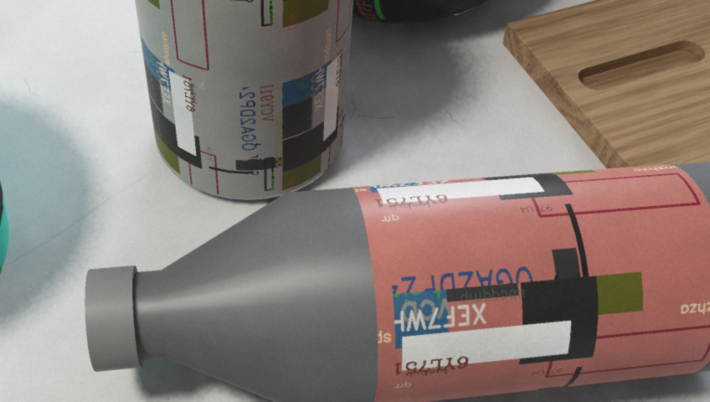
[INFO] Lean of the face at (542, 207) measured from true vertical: 87°
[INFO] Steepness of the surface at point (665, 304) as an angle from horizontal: 49°
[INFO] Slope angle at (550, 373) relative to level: 89°
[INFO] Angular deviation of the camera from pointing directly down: 41°
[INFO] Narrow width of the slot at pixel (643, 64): 0.6 in
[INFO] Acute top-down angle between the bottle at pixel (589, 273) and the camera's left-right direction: 9°
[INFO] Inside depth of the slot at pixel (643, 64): 0.2 in
